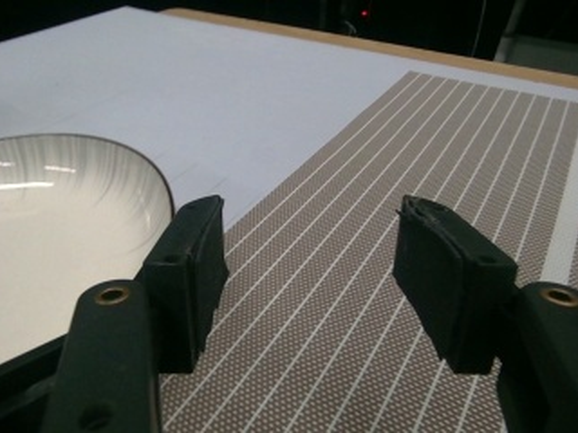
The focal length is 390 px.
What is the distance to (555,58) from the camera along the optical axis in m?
1.355

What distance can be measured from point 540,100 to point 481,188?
15.6 cm

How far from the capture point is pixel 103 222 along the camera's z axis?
20.7cm

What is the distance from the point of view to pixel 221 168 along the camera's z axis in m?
0.271

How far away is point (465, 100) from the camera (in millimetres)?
340

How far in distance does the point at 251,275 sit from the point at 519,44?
5.255ft

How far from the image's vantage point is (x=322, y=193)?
24.6 centimetres

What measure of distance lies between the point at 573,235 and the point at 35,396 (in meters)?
0.245

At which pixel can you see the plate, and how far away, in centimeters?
(15, 235), 21.0 centimeters

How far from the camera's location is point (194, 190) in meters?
0.253

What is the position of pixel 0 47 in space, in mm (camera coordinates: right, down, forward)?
(-357, -210, 474)

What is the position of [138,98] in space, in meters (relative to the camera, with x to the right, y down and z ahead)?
(-0.142, -0.111, 0.364)

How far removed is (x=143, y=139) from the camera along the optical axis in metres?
0.304

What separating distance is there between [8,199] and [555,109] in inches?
15.71

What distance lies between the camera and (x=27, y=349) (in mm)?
164

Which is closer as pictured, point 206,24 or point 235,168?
point 235,168

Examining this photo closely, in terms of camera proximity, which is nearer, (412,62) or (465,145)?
(465,145)
